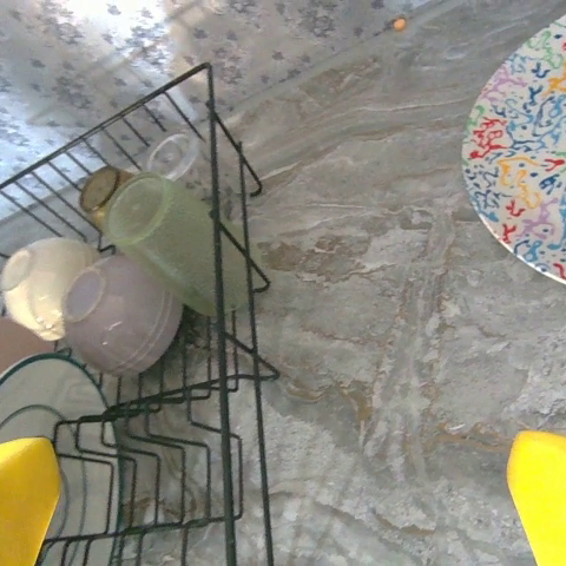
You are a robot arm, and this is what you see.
You're trying to reach the squiggly plate at x=558, y=146. Move left or right?
A) left
B) right

B

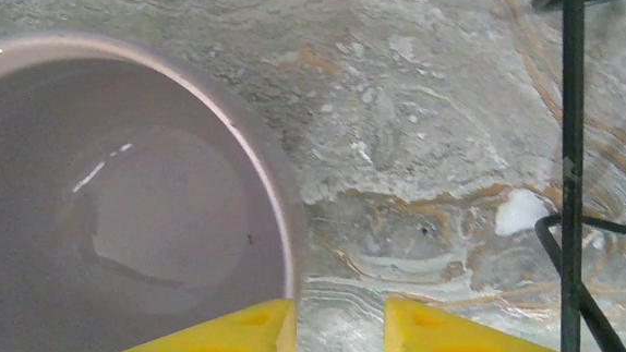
You're trying to reach the bowl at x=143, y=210. Move left or right?
A) left
B) right

A

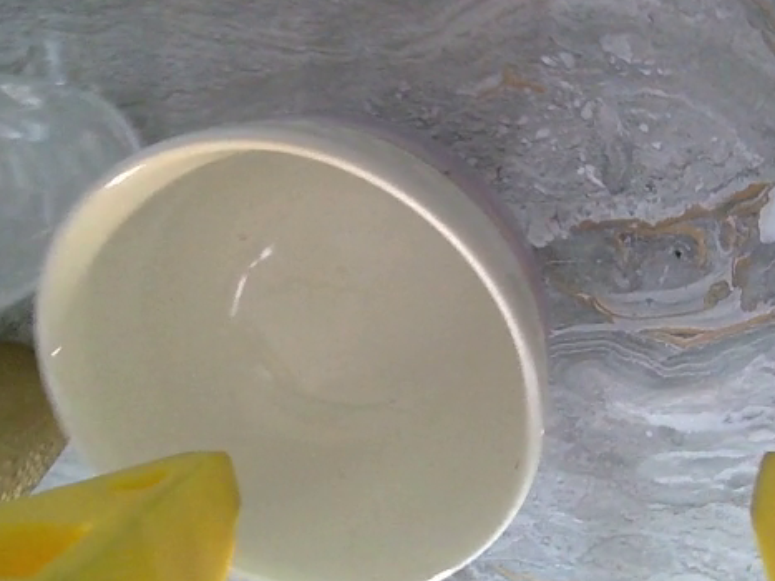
You're trying to reach the glossy cream bowl at x=206, y=286. Move left or right?
A) left
B) right

A

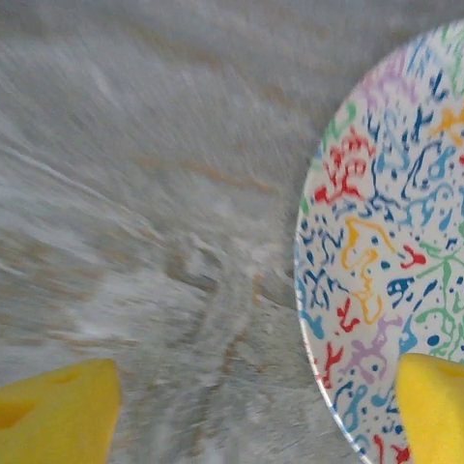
You're trying to reach the plate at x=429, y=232. Move left or right?
A) right
B) left

A

